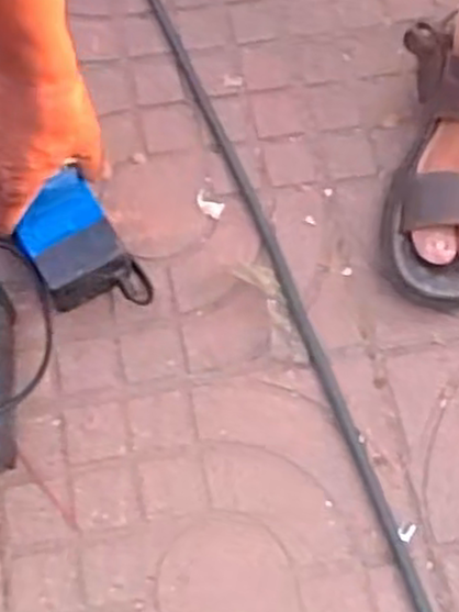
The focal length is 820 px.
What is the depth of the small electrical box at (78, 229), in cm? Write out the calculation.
Opposite edges: (43, 186), (109, 290)
Physical size ≈ 9.4 cm
Size in the image = √((109 − 43)² + (290 − 186)²) = 123 px
Distance from the camera = focal length × physical size ÷ size in the image = 820 × 9.4 ÷ 123 = 62.7 cm
